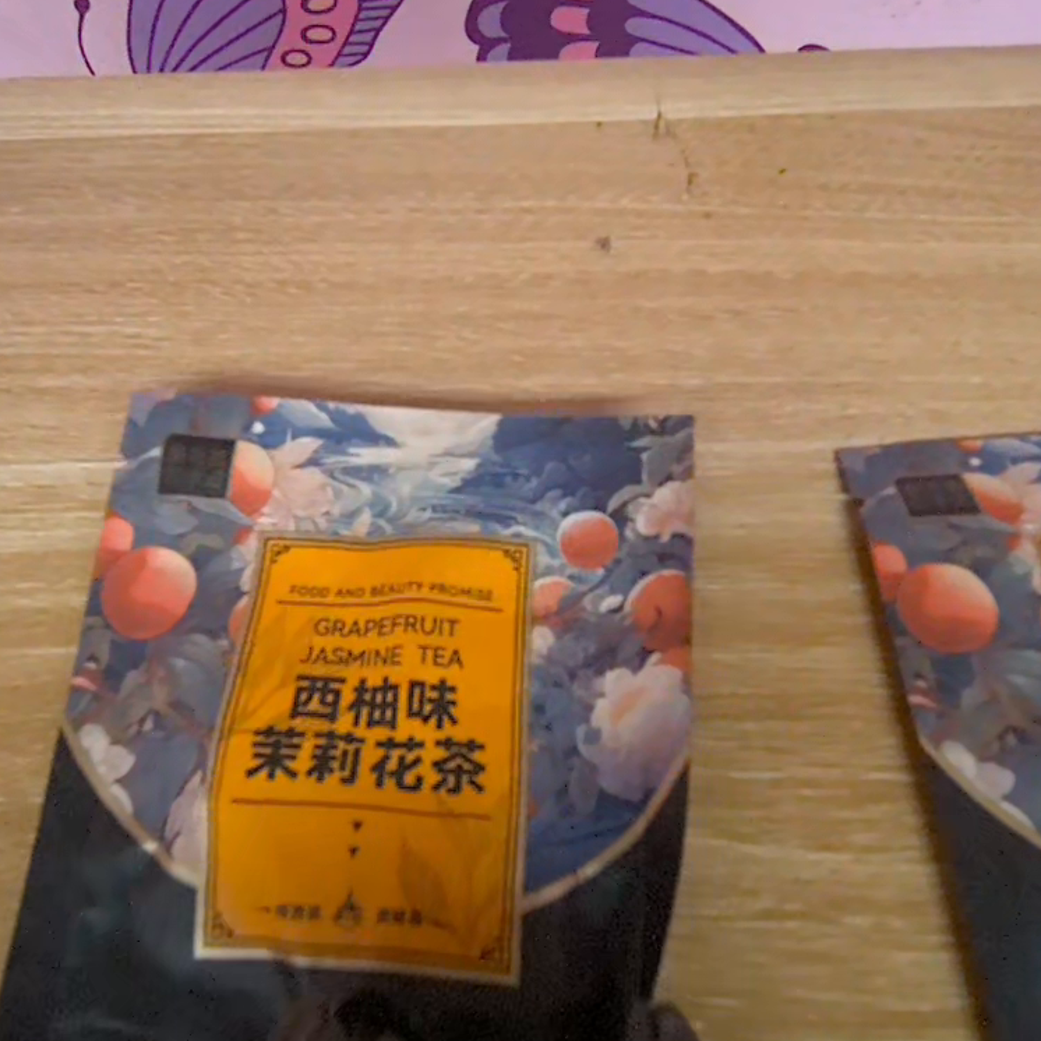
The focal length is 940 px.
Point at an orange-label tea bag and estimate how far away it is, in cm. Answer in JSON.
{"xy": [362, 865], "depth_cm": 10.5}
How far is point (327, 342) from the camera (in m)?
0.153
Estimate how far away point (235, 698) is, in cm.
11.7
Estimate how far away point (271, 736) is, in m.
0.114
